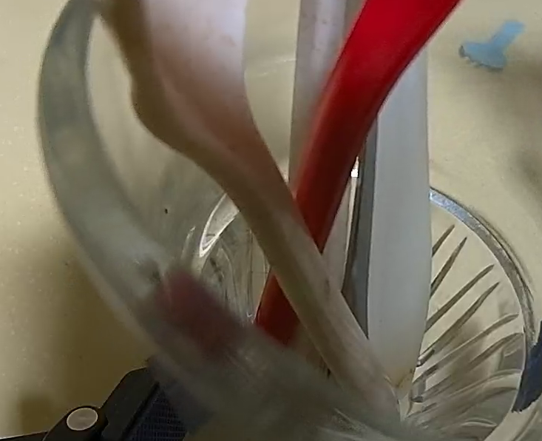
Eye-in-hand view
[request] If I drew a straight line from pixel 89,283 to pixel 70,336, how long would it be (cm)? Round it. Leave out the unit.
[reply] 2
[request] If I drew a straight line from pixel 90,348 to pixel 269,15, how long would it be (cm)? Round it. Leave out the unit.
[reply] 20
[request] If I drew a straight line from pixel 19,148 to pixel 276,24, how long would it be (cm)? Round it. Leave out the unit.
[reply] 15
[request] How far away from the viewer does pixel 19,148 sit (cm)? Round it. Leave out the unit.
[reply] 17
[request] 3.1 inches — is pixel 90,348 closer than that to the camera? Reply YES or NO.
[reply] NO.
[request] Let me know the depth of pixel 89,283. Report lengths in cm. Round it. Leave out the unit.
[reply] 14
